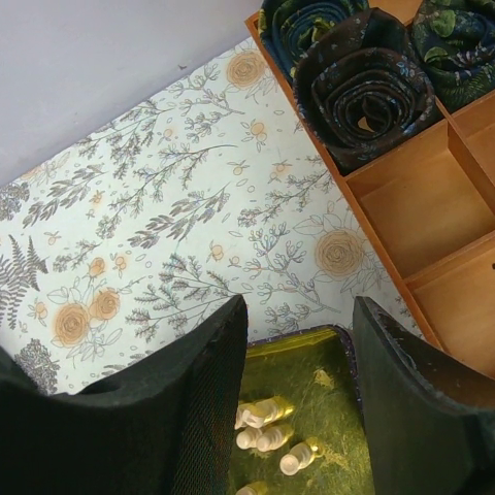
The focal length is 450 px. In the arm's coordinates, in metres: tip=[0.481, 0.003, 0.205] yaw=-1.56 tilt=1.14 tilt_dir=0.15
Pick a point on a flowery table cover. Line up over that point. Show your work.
Flowery table cover: at (185, 211)
Spot straight below the gripper: (379, 338)
Error right in the image ~ -0.171 m
Error up in the image ~ 0.116 m
Image right, in the arm's axes = (cos(yaw), sin(yaw)) = (cos(-1.56), sin(-1.56)) = (0.011, -1.000)
Image up, in the arm's axes = (-sin(yaw), cos(yaw)) = (1.000, 0.011)
Move = error right * image right + error up * image up = -0.171 * (0.011, -1.000) + 0.116 * (1.000, 0.011) = (0.114, 0.172) m
Target = tip + move = (0.481, 0.003) + (0.114, 0.172) = (0.595, 0.175) m
Length of the move = sqrt(0.114**2 + 0.172**2) = 0.206 m
Lined up already (within 0.02 m)? 0.206 >= 0.02, so no
